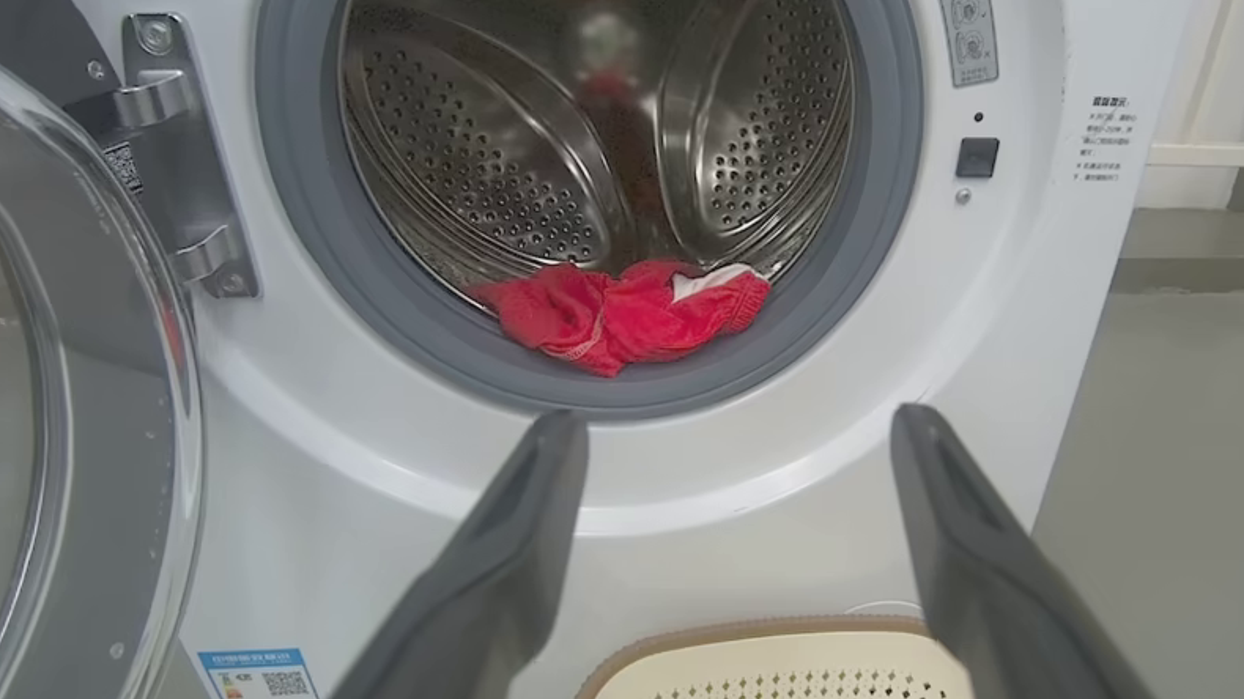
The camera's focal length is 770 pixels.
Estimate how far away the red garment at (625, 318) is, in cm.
48.4
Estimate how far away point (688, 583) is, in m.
0.519
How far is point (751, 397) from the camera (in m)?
0.479
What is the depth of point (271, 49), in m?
0.339
